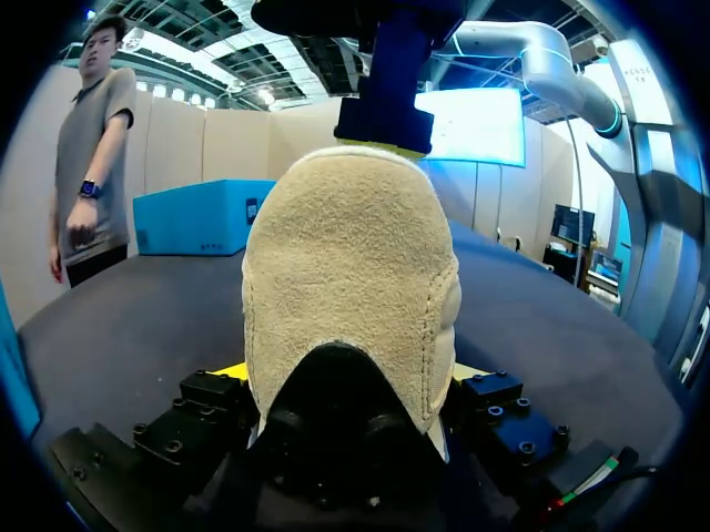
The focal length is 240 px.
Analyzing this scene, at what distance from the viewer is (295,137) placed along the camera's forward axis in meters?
2.31

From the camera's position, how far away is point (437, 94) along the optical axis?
4.856 ft

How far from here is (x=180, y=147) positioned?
5.130ft

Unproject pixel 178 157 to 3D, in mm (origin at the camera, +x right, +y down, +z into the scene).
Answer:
(-1674, -1089, 1579)

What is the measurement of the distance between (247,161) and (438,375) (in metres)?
2.84

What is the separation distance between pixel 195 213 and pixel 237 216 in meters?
0.09

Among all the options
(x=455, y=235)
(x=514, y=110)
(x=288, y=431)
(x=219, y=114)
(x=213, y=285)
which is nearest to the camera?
(x=288, y=431)

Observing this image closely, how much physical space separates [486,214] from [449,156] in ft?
2.30

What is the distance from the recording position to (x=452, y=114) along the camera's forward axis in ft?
4.84

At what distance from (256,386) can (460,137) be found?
202.4 centimetres

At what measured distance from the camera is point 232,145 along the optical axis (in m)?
2.09

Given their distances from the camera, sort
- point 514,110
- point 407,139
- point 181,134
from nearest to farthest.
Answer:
1. point 407,139
2. point 514,110
3. point 181,134

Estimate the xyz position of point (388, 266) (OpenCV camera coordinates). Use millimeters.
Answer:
(9, -1, 57)

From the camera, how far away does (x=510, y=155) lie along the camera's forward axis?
4.190 feet

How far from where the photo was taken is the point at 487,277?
1.063ft

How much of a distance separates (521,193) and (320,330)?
2.57 meters

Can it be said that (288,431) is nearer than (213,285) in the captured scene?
Yes

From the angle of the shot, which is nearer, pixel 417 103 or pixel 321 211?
pixel 321 211

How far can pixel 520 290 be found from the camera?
276 mm

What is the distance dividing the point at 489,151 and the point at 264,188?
1.68 metres

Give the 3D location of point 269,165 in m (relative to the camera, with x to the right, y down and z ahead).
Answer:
(-1.019, -1.284, 2.510)

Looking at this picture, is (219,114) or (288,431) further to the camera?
(219,114)

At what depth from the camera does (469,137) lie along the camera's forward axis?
1456 mm
